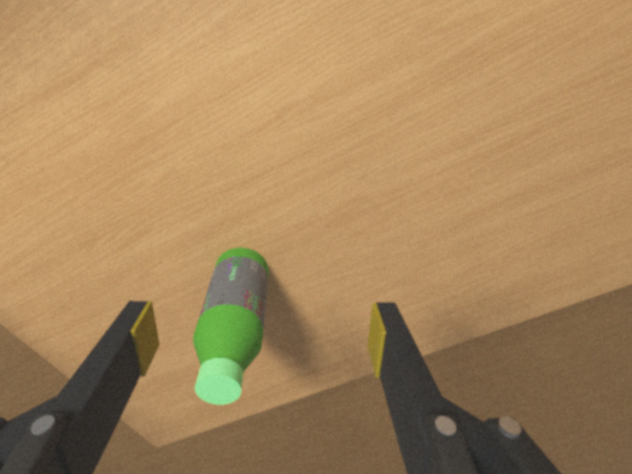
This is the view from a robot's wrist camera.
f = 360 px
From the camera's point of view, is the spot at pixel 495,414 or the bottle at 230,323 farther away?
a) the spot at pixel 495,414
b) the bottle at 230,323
a
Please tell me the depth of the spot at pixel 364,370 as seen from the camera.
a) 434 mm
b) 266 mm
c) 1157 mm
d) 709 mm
a
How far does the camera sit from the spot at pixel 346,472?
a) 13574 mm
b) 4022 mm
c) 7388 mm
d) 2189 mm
d
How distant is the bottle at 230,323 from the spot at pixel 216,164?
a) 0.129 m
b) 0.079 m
a
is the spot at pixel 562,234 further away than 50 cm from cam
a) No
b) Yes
a
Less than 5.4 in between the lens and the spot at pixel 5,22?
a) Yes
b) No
b
